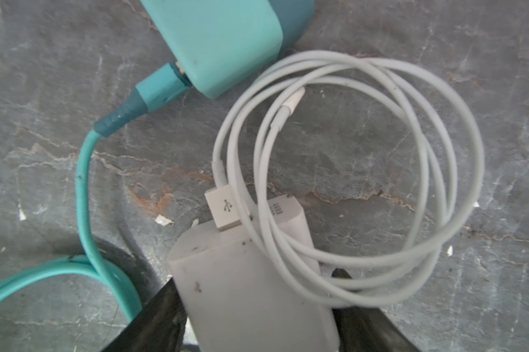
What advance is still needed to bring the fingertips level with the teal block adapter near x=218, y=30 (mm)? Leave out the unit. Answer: 18
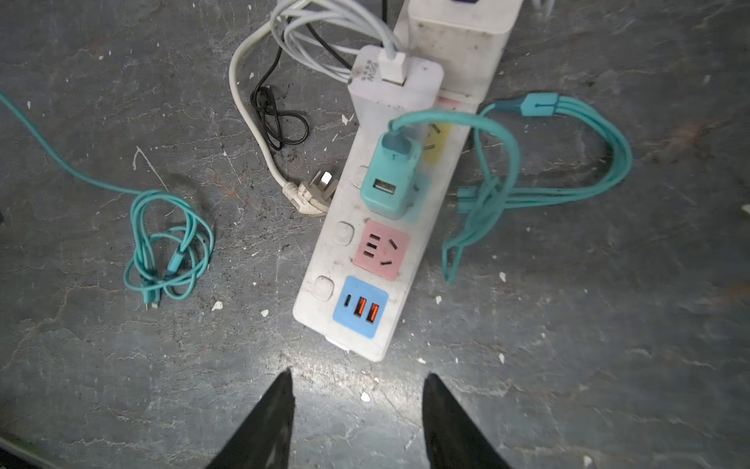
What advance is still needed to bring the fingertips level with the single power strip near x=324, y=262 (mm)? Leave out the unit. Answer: 108
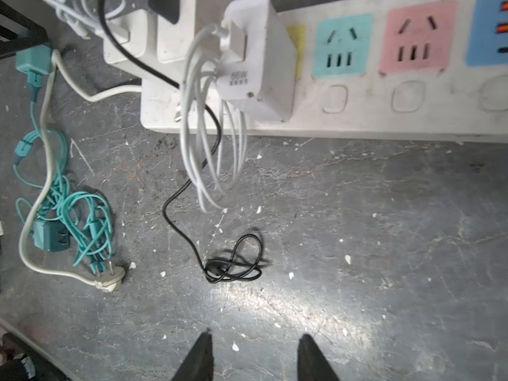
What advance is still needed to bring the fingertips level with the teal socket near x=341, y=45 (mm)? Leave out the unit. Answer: 121
